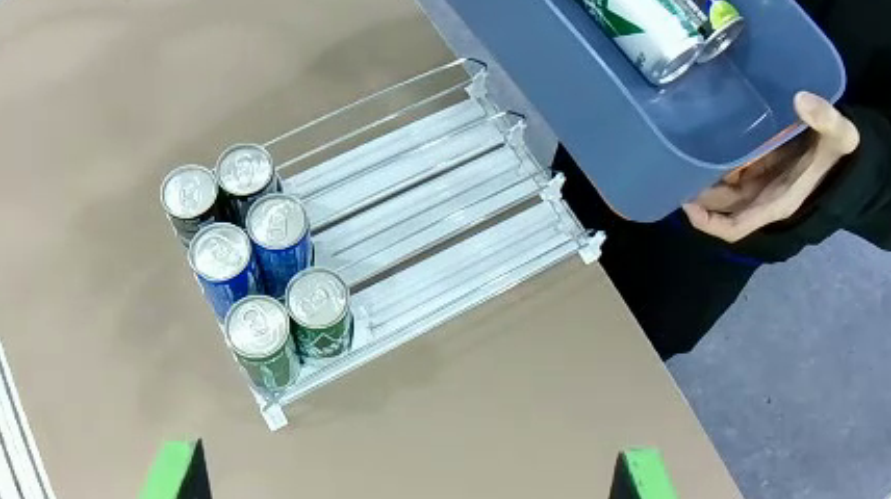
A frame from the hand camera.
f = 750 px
Query: Pick the bigger one in real life: the green can @ (x=627, y=3) or the blue plastic tub @ (x=650, y=144).
Result: blue plastic tub
Query: is the blue plastic tub @ (x=650, y=144) left or right of the rack @ (x=436, y=215) in this picture?
Result: right
Query: Along the camera's axes, how far is it from the rack @ (x=436, y=215) to the green can @ (x=627, y=3) in each of left/right, up/down and forward/back? Use cm. Positive means left and down and forward.
Result: (-12.0, -13.4, -28.5)
Query: in the frame, does the blue plastic tub @ (x=650, y=144) sit left or right of the dark can @ (x=257, y=321)?
Result: right
Query: Is the dark can @ (x=257, y=321) wider than 6 cm across?
Result: No.
Query: to bring the blue plastic tub @ (x=650, y=144) to the rack @ (x=436, y=215), closer to camera or farther from camera?
Result: farther
